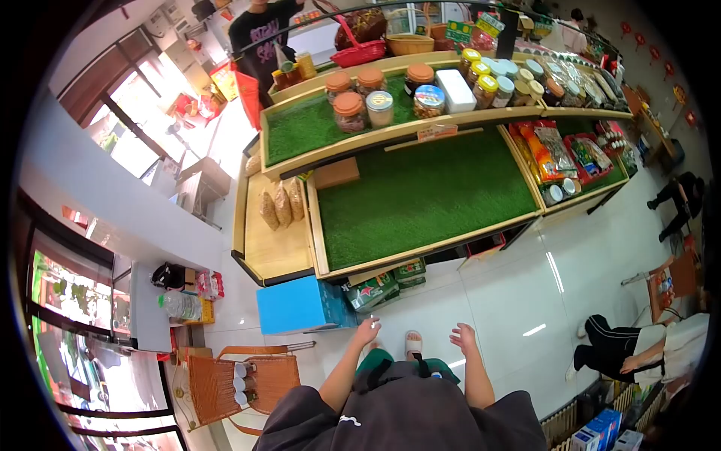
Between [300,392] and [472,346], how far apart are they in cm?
51.8

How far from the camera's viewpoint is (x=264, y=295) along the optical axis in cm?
102.1

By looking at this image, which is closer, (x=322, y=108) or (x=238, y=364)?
(x=322, y=108)

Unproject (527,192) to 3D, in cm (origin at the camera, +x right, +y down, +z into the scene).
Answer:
(88.4, -24.2, 104.4)

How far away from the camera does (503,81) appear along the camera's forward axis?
0.573m

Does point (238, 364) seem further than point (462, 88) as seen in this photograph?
Yes

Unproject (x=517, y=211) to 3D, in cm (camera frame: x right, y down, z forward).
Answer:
(77.8, -13.1, 102.0)

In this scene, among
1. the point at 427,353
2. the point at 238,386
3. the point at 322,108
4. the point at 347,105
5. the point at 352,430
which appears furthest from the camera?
the point at 427,353

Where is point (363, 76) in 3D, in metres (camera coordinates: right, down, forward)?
(-0.015, -0.590, 0.707)

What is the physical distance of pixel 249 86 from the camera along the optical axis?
0.652 meters

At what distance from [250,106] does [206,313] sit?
72.20 inches

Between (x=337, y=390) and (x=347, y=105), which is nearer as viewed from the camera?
(x=337, y=390)

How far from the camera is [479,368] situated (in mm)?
509

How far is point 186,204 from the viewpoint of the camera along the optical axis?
1.717 m

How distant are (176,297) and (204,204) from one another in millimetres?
1370

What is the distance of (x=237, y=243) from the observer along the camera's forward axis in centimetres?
123.2

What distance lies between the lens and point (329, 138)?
776mm

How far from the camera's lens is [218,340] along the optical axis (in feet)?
5.581

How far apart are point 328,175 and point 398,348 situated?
3.962ft

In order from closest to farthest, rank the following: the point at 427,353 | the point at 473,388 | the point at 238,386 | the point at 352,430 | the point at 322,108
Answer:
the point at 352,430, the point at 473,388, the point at 322,108, the point at 238,386, the point at 427,353

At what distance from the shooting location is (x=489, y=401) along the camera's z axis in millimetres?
382

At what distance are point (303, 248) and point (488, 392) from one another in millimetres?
1063

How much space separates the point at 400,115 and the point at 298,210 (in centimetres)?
68.6
